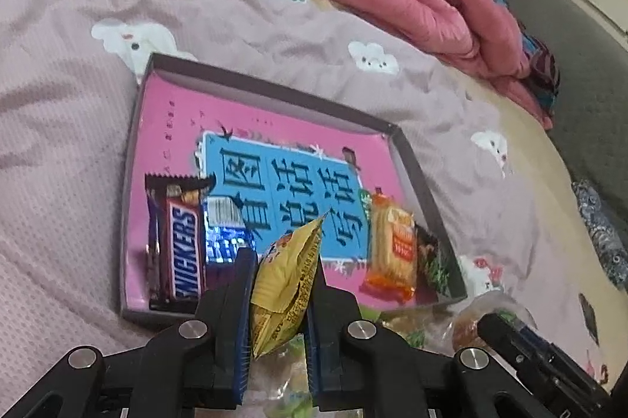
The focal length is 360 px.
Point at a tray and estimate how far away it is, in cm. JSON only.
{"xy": [424, 198], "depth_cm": 37.9}
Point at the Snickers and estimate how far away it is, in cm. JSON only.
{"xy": [180, 251], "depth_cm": 19.0}
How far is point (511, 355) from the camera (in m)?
0.17
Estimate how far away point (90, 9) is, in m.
0.32
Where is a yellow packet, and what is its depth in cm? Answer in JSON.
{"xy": [282, 286], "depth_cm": 8.8}
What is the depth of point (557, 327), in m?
0.38
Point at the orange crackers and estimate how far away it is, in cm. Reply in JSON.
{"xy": [392, 251], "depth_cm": 29.9}
